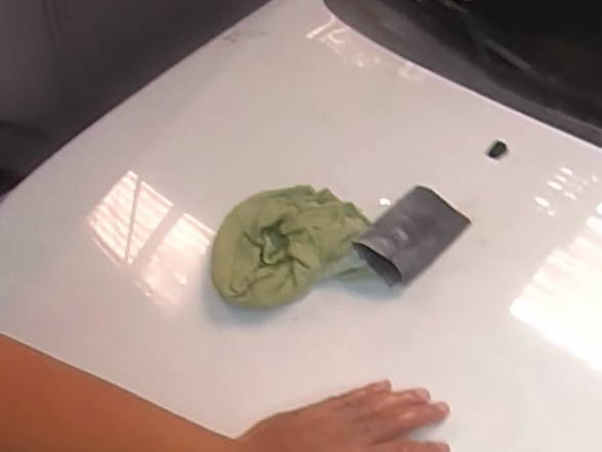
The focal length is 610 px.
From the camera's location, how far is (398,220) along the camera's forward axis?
60.6 centimetres

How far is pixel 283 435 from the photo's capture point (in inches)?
18.10

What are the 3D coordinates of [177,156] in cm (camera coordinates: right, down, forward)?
(-19.7, -11.1, 98.0)

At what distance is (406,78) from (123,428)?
605 mm

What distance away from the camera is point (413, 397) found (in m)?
0.499

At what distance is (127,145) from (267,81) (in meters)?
0.248

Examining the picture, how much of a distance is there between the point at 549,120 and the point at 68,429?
25.92 inches

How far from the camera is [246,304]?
57.8 cm

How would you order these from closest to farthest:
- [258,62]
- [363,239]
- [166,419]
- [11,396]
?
1. [11,396]
2. [166,419]
3. [363,239]
4. [258,62]

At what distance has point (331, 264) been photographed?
1.973ft

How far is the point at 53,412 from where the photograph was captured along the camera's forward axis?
33.8cm

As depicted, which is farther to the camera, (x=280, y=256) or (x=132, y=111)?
(x=132, y=111)

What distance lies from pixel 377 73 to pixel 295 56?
0.430 ft

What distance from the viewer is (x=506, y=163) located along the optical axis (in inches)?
96.17

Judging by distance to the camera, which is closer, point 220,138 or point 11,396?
point 11,396

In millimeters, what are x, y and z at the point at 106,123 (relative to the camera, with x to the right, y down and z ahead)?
(-299, -158, 947)

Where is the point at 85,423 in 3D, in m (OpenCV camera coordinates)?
(-0.126, 0.115, 0.353)

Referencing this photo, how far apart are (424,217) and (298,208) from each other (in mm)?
130

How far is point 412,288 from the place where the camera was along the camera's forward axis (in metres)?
0.594

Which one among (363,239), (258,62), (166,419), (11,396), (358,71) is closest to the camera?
(11,396)

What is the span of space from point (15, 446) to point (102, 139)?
0.715 m

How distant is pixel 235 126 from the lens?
3.067ft
